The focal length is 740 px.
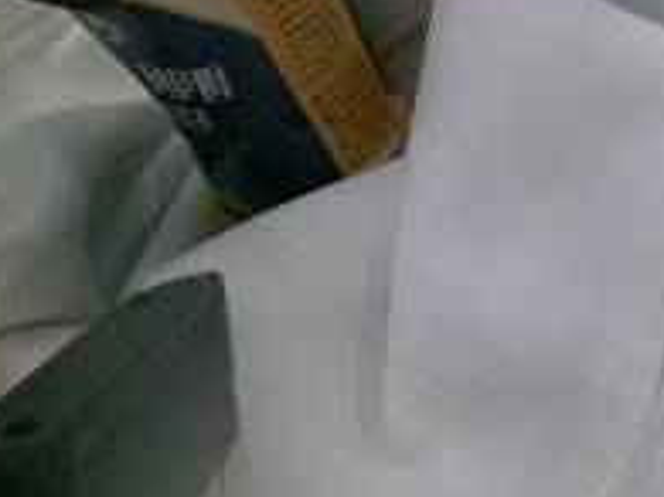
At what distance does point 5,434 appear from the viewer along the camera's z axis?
2.62 inches

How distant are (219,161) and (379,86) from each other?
42mm

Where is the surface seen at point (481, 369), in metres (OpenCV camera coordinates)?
(0.027, 0.022, 0.133)

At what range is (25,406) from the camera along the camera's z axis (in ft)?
0.234

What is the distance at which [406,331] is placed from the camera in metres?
0.143

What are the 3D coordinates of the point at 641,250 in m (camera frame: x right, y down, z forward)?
(0.057, 0.000, 0.129)

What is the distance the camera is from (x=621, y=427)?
0.116 metres

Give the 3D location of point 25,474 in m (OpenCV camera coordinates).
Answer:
(-0.024, 0.018, 0.064)

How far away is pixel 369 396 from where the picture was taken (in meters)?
0.145

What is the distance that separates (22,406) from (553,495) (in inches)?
3.21

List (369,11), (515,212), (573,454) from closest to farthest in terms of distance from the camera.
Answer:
(573,454), (515,212), (369,11)

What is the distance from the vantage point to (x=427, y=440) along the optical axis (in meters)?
0.134

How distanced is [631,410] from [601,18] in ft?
0.276

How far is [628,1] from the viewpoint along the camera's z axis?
169mm

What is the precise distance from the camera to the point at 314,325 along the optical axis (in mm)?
149

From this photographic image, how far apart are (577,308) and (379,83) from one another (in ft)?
0.263

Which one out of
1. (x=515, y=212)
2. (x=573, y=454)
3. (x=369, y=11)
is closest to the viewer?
(x=573, y=454)

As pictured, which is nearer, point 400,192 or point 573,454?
point 573,454

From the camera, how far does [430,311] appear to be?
0.141 metres

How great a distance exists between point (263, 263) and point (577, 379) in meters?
0.067

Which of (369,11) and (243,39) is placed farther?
(369,11)

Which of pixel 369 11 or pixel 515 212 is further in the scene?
pixel 369 11
